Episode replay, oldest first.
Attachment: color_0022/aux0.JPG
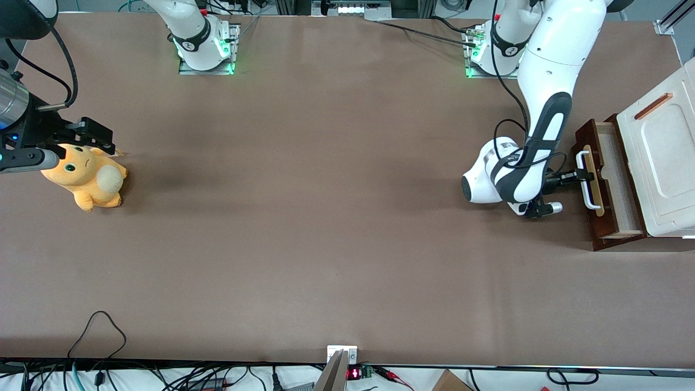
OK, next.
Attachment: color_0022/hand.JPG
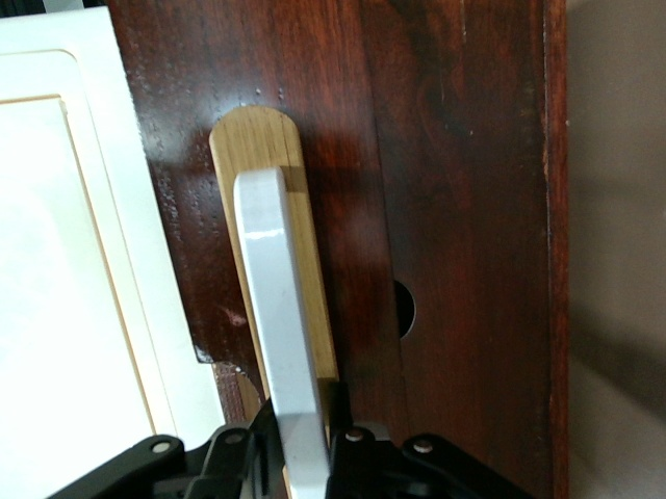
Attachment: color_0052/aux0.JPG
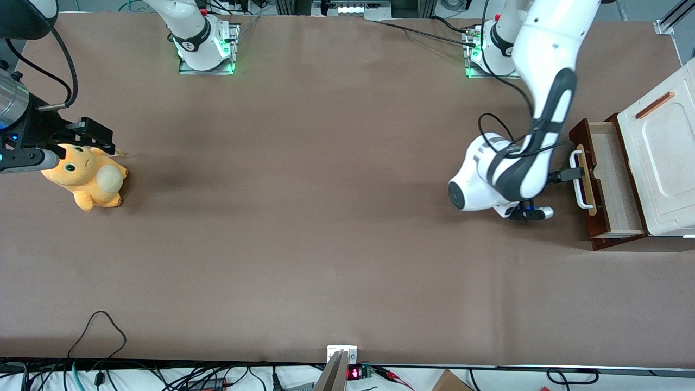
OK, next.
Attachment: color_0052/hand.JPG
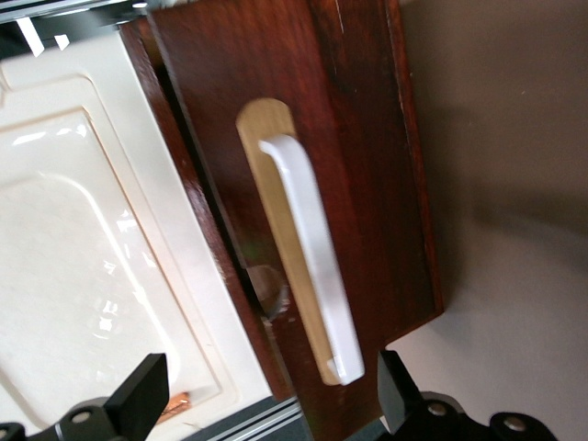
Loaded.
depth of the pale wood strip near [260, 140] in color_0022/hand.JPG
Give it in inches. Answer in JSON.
{"answer_in": 5.0}
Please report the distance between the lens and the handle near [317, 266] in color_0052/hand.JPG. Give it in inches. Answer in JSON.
{"answer_in": 7.7}
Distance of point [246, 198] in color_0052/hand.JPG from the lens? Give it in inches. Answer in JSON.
{"answer_in": 8.1}
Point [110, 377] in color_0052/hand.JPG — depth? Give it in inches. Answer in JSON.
{"answer_in": 11.8}
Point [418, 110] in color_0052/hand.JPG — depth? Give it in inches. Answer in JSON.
{"answer_in": 12.2}
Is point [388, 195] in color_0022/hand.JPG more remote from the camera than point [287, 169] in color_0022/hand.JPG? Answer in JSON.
{"answer": true}
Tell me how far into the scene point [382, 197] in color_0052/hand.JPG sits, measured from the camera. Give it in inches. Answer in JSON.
{"answer_in": 13.0}
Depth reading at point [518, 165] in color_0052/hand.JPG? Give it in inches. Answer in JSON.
{"answer_in": 9.3}
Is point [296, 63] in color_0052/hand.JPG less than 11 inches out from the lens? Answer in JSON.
{"answer": true}
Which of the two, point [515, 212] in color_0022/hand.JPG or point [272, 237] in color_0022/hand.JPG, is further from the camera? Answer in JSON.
{"answer": "point [515, 212] in color_0022/hand.JPG"}
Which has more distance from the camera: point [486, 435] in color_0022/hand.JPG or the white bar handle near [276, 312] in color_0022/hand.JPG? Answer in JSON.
{"answer": "point [486, 435] in color_0022/hand.JPG"}
